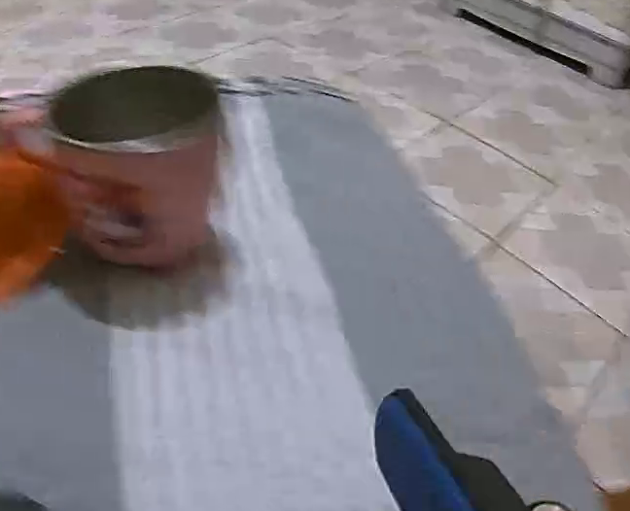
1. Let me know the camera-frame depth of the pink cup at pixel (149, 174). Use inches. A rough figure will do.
8 inches
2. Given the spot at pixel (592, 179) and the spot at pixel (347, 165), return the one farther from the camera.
the spot at pixel (592, 179)
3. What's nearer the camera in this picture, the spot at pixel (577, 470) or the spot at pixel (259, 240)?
the spot at pixel (577, 470)
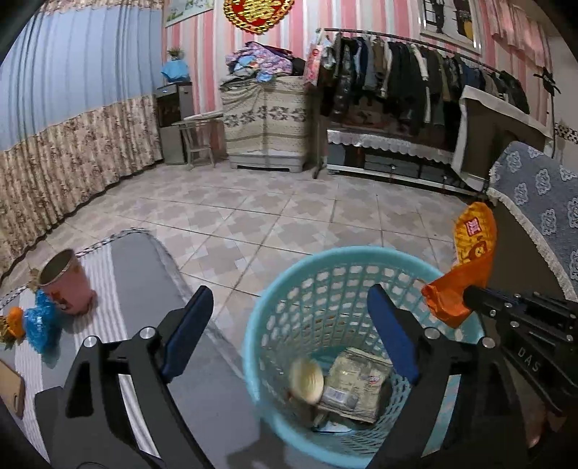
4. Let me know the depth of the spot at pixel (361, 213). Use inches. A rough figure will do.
54 inches
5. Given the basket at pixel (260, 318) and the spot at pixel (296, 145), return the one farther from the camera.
the spot at pixel (296, 145)
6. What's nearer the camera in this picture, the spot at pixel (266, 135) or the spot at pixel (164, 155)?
the spot at pixel (266, 135)
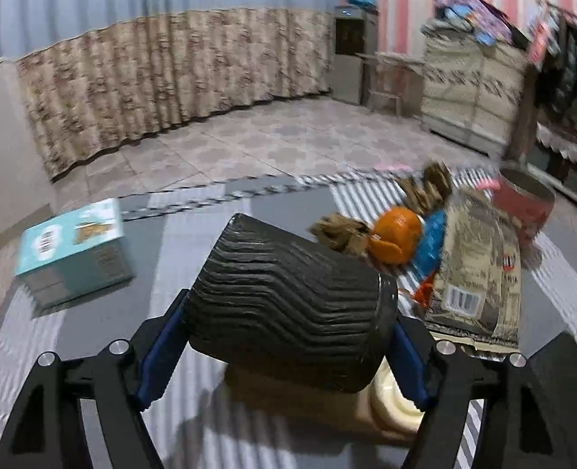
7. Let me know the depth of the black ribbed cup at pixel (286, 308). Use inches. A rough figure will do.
4 inches
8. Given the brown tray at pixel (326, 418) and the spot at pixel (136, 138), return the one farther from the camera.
the spot at pixel (136, 138)
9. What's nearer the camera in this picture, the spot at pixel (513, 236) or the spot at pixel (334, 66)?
the spot at pixel (513, 236)
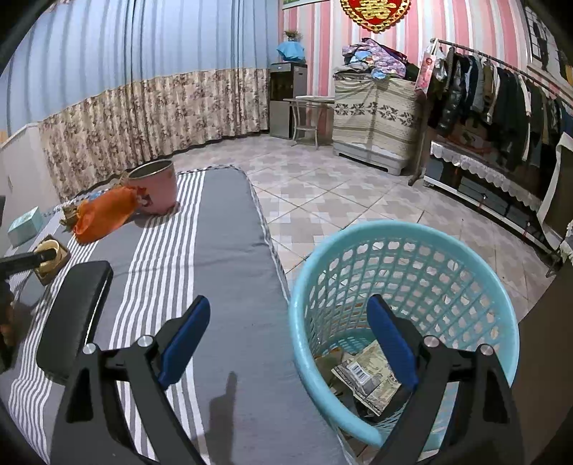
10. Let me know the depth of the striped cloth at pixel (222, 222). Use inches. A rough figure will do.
11 inches
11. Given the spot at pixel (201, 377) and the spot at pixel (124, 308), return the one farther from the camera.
the spot at pixel (124, 308)
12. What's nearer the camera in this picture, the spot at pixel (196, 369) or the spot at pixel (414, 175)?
the spot at pixel (196, 369)
